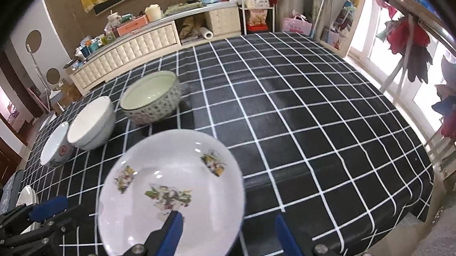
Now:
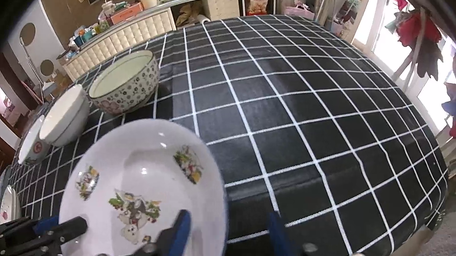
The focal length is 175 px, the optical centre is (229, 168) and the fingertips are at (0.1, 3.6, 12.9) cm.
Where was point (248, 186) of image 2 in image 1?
[256, 178]
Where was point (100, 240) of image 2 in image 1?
[138, 224]
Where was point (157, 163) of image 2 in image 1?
[186, 162]
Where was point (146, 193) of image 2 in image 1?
[179, 185]
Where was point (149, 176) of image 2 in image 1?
[180, 172]
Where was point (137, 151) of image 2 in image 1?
[170, 153]
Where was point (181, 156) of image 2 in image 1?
[207, 157]
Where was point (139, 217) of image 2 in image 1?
[173, 203]
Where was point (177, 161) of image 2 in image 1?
[203, 160]
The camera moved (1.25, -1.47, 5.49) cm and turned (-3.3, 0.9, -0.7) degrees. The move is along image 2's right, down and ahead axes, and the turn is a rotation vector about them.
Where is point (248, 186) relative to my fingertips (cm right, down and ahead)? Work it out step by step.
In image 1: (256, 178)
Lens distortion: small
Corrected for the turn = (256, 178) rotated by (3.3, -0.9, 0.7) degrees = (253, 168)
Parallax in y = 168 - 186 = -18 px
Pixels from centre = 168 - 168 = 0 px
Depth = (focal length × move down - pixels from centre × move ahead) / parallax = (175 × (-1.47) - 0 × 5.49) / (-18) = (-257.25 - 0) / (-18) = -257.25 / (-18) = 14.3 cm
Right of the camera = (x - centre x) × depth / focal length = (248 - 229) × 14.3 / 175 = 1.6 cm
Down from the camera = (y - centre y) × depth / focal length = (186 - 168) × 14.3 / 175 = 1.5 cm
From the fingertips = (right, down, depth) - fingertips = (1.6, 1.5, 14.3) - (0.1, 3.6, 12.9) = (1.5, -2.1, 1.4) cm
Between the fingers? no
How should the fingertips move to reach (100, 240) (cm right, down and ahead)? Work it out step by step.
In image 1: (138, 224)
Lens distortion: too large to triangulate
Depth by eye ≈ 12.5 cm
Right of the camera ≈ -12.5 cm
Down from the camera ≈ 7.0 cm
From the fingertips = (right, down, depth) - fingertips = (-12.5, 7.0, 12.5) - (0.1, 3.6, 12.9) = (-12.6, 3.4, -0.4) cm
Between the fingers? no
